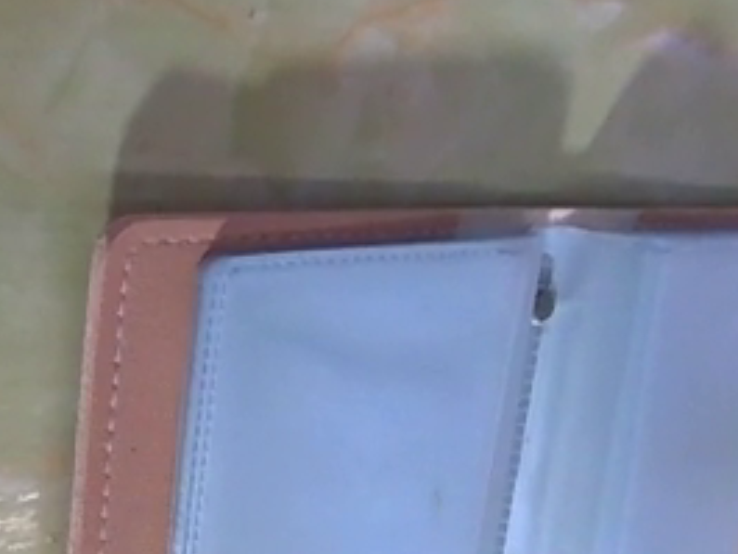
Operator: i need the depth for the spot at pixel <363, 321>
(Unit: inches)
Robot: about 5.9 inches
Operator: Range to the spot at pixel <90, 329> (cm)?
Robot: about 13.2 centimeters
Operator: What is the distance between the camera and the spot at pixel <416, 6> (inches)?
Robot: about 6.1 inches
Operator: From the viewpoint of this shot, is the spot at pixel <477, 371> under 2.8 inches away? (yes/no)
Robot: no
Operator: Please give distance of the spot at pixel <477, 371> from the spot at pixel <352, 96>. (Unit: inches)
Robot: about 1.8 inches
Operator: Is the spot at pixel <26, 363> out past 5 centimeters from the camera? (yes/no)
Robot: yes
